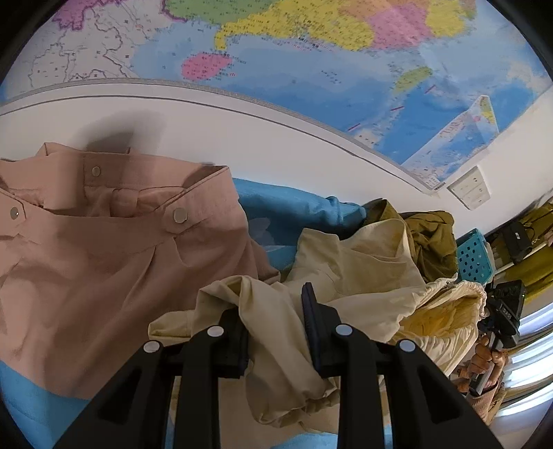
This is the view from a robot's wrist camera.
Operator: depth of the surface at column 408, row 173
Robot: ~28 centimeters
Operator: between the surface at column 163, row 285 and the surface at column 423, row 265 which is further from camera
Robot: The surface at column 423, row 265
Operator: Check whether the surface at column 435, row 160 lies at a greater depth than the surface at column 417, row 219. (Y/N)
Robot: N
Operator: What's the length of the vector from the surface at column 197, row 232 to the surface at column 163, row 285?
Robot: ~6 centimeters
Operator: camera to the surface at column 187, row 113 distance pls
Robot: ~16 centimeters
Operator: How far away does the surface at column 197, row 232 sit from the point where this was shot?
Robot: ~19 centimeters
